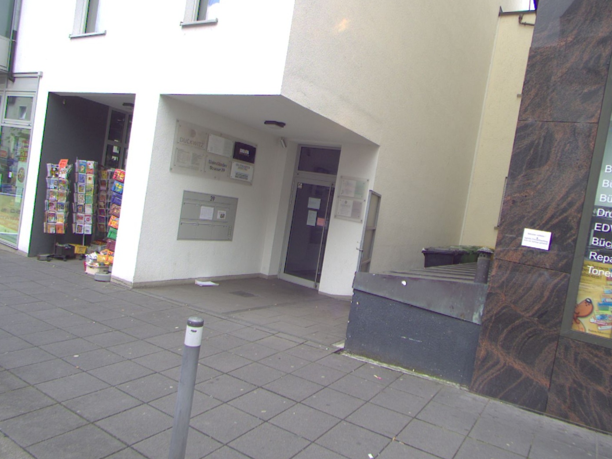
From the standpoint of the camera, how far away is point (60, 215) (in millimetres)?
8399

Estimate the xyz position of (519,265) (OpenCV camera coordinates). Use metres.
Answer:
(1.86, 0.30, 3.72)

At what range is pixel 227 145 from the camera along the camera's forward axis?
26.0 ft

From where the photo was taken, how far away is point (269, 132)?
28.1 feet

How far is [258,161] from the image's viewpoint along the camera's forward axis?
876 centimetres

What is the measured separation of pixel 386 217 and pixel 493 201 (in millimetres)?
6503

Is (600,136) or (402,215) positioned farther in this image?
(402,215)

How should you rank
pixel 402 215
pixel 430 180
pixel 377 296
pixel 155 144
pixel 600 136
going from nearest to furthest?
1. pixel 600 136
2. pixel 377 296
3. pixel 155 144
4. pixel 402 215
5. pixel 430 180

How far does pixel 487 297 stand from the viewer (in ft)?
13.1

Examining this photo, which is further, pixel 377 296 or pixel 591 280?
pixel 377 296

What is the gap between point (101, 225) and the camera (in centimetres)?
934

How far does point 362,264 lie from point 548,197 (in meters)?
3.79

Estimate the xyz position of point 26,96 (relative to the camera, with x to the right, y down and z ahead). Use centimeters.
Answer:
(-556, -255, 886)

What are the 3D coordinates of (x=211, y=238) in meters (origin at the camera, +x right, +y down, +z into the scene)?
(-1.72, 0.15, 7.97)

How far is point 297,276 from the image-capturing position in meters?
10.1

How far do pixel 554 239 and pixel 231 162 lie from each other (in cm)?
585

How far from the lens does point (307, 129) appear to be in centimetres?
748

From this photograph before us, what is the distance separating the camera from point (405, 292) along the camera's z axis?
4366 mm

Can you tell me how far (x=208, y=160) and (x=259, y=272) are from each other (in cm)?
269

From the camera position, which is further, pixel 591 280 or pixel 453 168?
pixel 453 168

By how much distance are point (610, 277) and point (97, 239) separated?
9.59 meters

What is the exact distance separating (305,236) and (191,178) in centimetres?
600

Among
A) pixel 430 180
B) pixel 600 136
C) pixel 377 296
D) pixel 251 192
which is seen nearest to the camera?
pixel 600 136
